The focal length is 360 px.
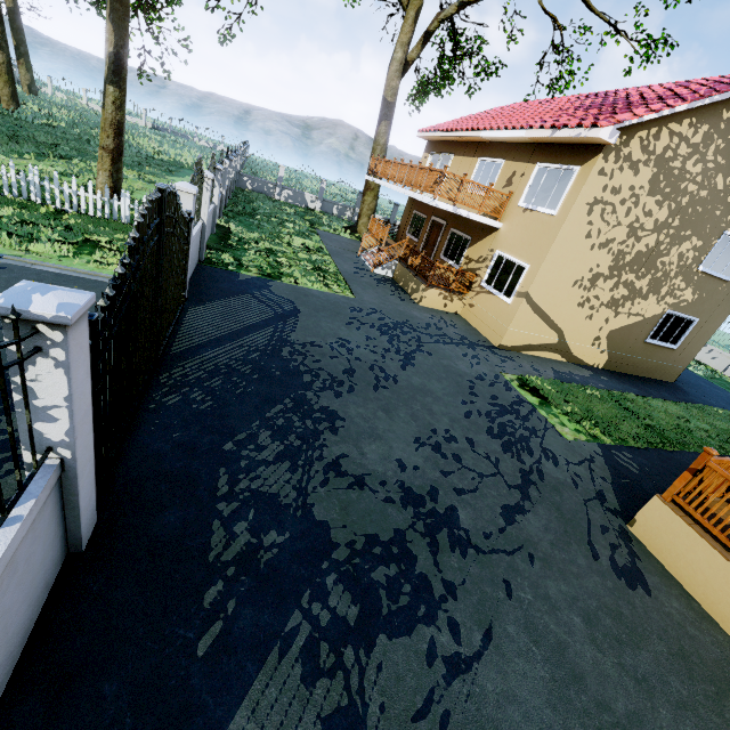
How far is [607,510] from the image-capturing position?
6.61 m

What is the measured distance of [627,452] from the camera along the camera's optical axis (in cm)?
892

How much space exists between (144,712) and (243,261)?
1193cm

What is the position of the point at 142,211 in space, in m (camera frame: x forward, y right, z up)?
(4.20, -2.56, 1.76)

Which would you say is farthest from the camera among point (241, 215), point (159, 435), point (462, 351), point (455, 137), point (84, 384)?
point (241, 215)

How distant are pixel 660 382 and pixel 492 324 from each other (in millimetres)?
8755

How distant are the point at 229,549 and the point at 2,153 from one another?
18.7 metres

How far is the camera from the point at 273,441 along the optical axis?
18.1ft

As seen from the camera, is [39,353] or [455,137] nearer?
[39,353]

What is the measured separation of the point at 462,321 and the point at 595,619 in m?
11.3

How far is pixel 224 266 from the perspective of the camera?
38.3 ft

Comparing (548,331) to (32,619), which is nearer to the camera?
(32,619)

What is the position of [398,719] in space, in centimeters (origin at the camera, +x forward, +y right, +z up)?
(312, 29, -302)

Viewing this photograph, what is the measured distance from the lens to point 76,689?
2695 millimetres

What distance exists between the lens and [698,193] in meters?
11.6

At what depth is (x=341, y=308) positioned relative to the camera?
11602 millimetres

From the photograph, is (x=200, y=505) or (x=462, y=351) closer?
(x=200, y=505)

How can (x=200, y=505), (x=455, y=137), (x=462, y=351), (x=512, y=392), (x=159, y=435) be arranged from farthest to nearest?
(x=455, y=137)
(x=462, y=351)
(x=512, y=392)
(x=159, y=435)
(x=200, y=505)

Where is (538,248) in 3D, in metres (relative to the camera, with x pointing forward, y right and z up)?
(11.84, 5.64, 3.79)

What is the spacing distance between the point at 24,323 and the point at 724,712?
7602mm

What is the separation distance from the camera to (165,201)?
507cm

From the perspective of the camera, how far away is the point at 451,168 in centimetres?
1788

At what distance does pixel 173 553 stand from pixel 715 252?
1834 cm
